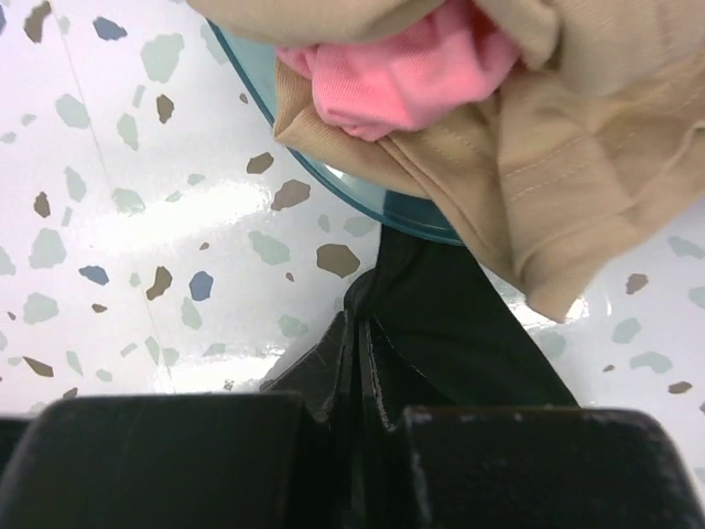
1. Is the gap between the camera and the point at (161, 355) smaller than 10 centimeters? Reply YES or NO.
NO
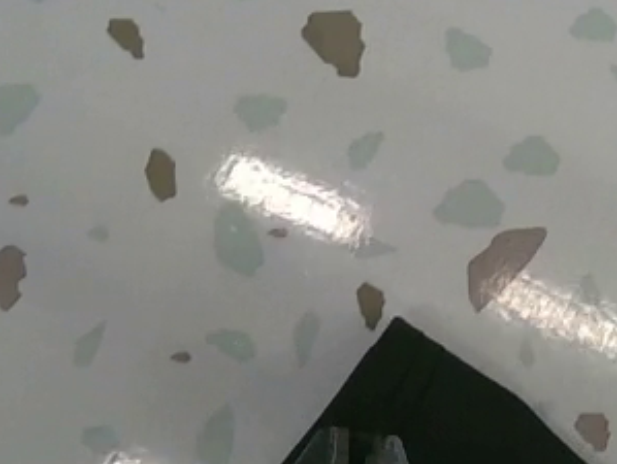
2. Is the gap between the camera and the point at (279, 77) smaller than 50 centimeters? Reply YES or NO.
YES
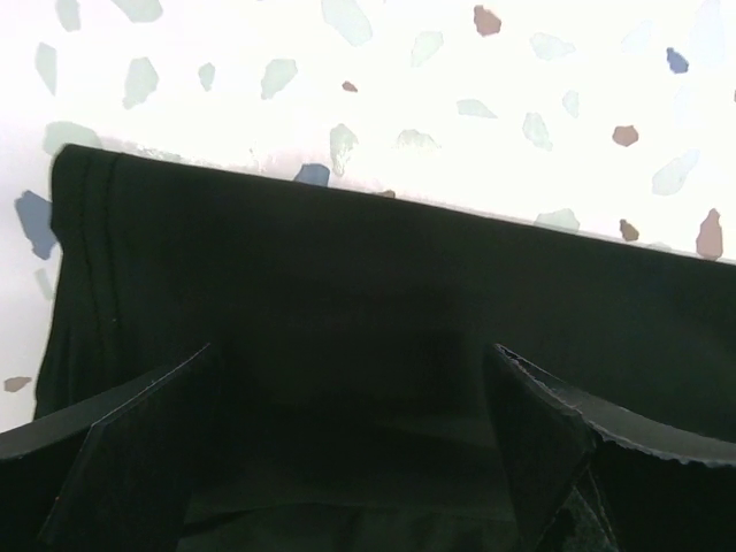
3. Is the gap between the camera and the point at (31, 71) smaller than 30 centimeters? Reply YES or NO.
YES
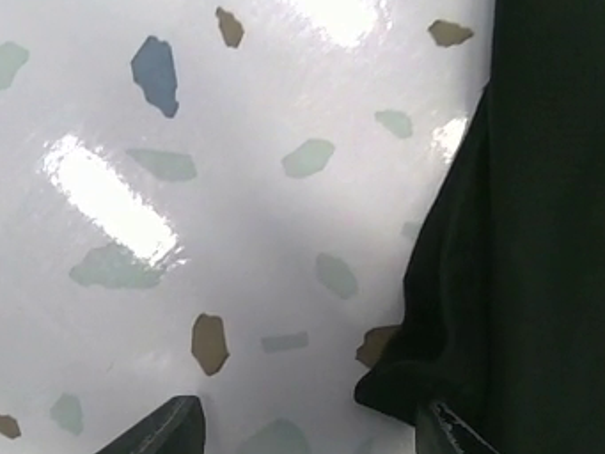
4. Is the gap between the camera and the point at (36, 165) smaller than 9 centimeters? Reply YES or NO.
NO
